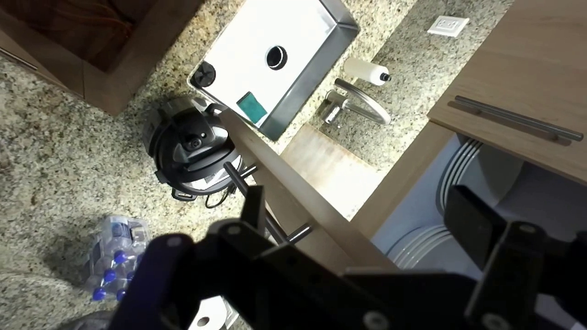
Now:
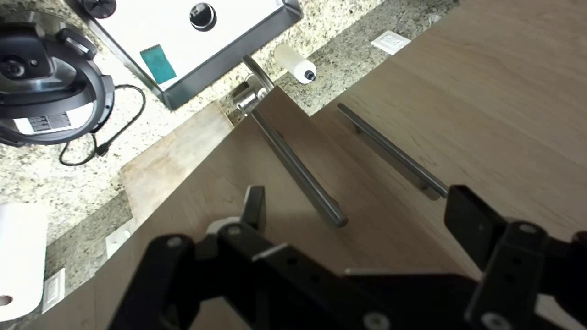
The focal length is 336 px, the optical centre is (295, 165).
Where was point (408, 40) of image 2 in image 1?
[463, 19]
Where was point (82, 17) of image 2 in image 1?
[199, 90]
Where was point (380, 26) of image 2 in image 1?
[430, 14]
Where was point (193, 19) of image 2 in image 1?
[268, 62]
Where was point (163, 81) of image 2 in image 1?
[258, 120]
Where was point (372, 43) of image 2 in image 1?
[428, 31]
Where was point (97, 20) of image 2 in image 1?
[204, 88]
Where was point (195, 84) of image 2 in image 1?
[284, 114]
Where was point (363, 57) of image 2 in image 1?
[424, 46]
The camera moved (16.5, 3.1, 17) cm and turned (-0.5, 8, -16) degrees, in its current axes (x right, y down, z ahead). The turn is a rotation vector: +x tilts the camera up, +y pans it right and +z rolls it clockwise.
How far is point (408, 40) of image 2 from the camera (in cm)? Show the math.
Match in image 1: (463, 19)
Lens distortion: small
With the camera's turn undone = (463, 19) rotated by (0.5, -8, 16) degrees = (440, 68)
Parallax in x = 440 - 408 = 32 px
Pixels from centre = 440 - 295 = 145 px
Depth = (focal length · move right - pixels from centre · move ahead) / parallax = (336 · 16.5 - 145 · 17) / 32 = (5544 - 2465) / 32 = 3079 / 32 = 96.2 cm
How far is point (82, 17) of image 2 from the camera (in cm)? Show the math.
Match in image 1: (199, 90)
Lens distortion: small
With the camera's turn undone = (199, 90) rotated by (0.5, -8, 16) degrees = (173, 52)
Parallax in x = 173 - 82 = 91 px
Pixels from centre = 173 - 295 = -122 px
Depth = (focal length · move right - pixels from centre · move ahead) / parallax = (336 · 16.5 - (-122) · 17) / 91 = (5544 - (-2074)) / 91 = 7618 / 91 = 83.7 cm
